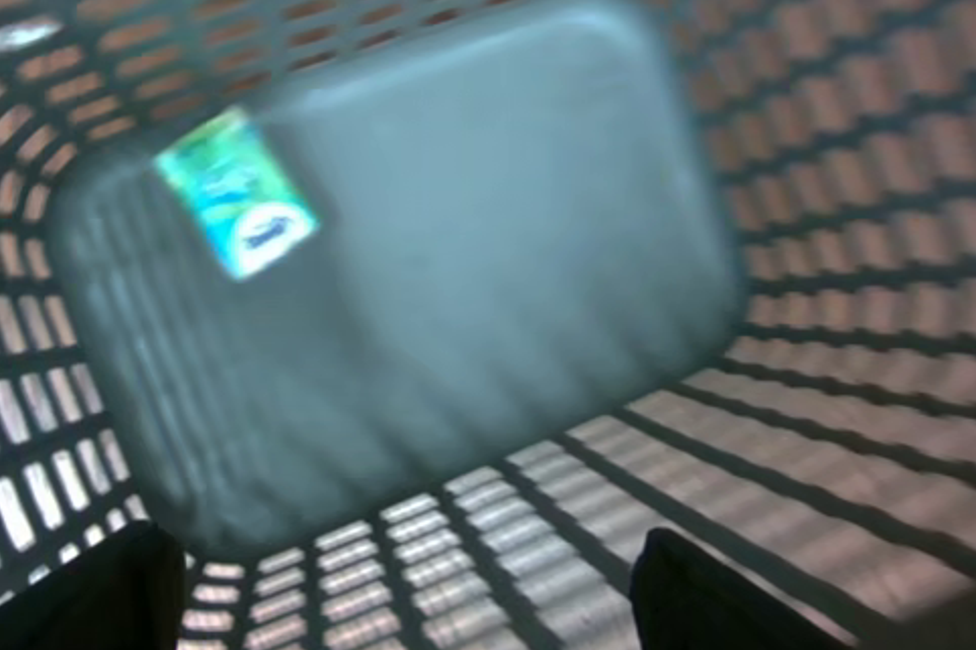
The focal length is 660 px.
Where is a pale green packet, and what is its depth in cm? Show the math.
Location: (219, 169)
Edge pixels: (194, 129), (280, 257)
Apparent span = √((280 - 194)² + (257 - 129)²) = 154 px
True span ≈ 7.5 cm
Distance from the camera = focal length × true span / apparent span = 660 × 7.5 / 154 = 32.1 cm
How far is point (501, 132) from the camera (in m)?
0.37
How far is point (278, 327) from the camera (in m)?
0.36
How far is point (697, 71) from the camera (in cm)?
36.0
